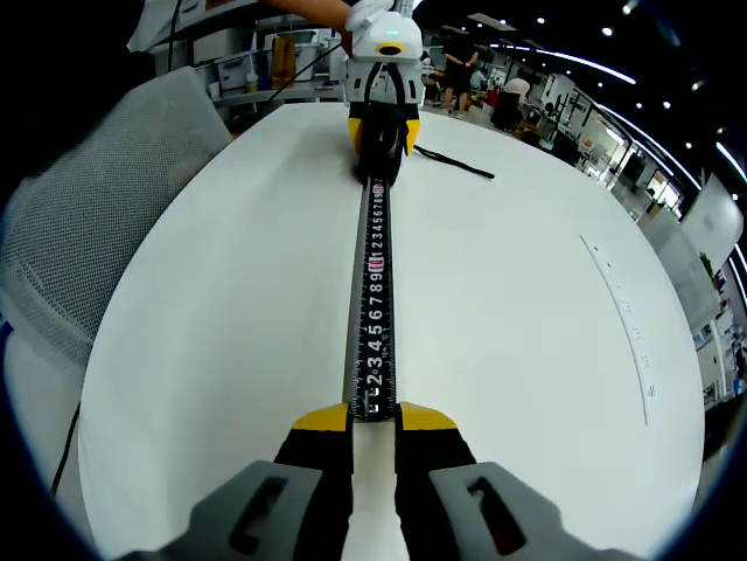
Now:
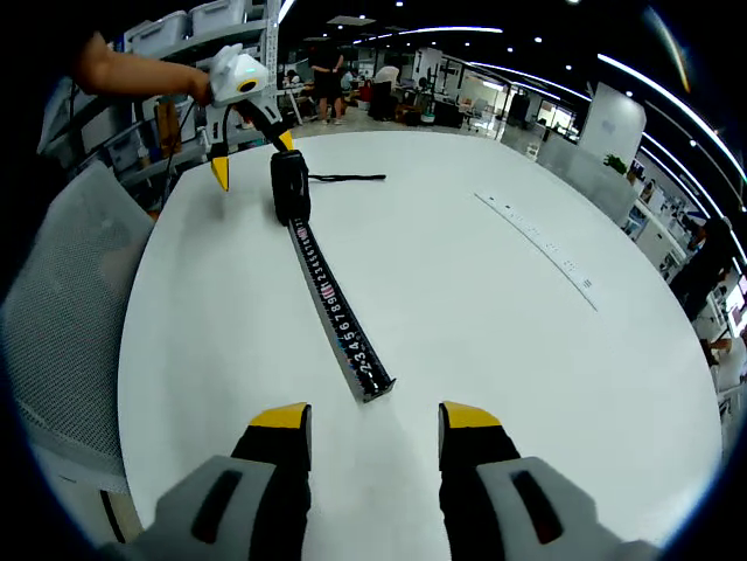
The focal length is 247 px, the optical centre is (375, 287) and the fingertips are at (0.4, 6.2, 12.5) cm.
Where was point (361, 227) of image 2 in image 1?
[449, 217]
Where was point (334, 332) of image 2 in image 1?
[359, 316]
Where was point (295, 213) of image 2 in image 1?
[379, 172]
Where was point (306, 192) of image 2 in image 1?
[398, 152]
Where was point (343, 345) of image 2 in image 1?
[362, 338]
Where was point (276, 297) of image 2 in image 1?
[314, 253]
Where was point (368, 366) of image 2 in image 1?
[378, 379]
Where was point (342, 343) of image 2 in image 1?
[362, 335]
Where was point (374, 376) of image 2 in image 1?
[380, 395]
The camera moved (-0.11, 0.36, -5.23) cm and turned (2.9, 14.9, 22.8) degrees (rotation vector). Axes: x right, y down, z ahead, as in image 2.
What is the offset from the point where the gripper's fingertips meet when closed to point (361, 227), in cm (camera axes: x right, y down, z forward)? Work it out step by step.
In image 1: (449, 217)
Lens distortion: small
Corrected for the turn = (449, 217) rotated by (-2.9, -14.9, -22.8) degrees = (355, 222)
Disparity in x = 355 - 361 = -6 px, too small to triangulate
Depth ~ 31.2 cm
Right of the camera ~ -1.9 cm
Down from the camera ~ -7.8 cm
From the fingertips = (right, down, depth) - fingertips = (-1.9, -7.8, 31.2) - (0.4, 6.2, 12.5) = (-2.3, -14.0, 18.7) cm
Would closing now pinch that exact spot? no
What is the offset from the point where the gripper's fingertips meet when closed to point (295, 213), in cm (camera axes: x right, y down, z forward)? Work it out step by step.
In image 1: (379, 172)
Lens distortion: too large to triangulate
Depth ~ 29.3 cm
Right of the camera ~ -10.2 cm
Down from the camera ~ -9.5 cm
From the fingertips = (right, down, depth) - fingertips = (-10.2, -9.5, 29.3) - (0.4, 6.2, 12.5) = (-10.6, -15.7, 16.8) cm
Would closing now pinch that exact spot? no
